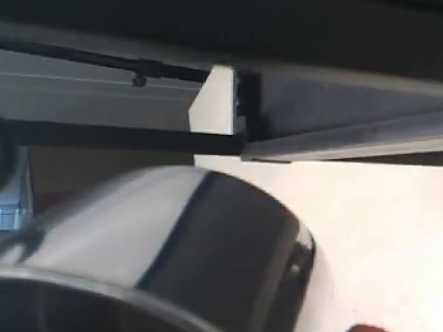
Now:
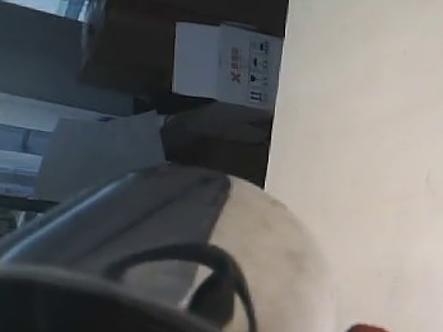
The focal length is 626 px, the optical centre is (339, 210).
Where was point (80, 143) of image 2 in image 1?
out of view
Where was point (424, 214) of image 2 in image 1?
out of view
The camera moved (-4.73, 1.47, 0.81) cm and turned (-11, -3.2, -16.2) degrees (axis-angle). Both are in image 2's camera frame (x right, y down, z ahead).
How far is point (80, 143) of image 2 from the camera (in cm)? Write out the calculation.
Same point in image 1: out of view, so can't triangulate
Depth by eye ≈ 210.0 cm
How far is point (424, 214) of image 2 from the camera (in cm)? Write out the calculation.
Same point in image 1: out of view, so can't triangulate
Depth by eye ≈ 56.6 cm
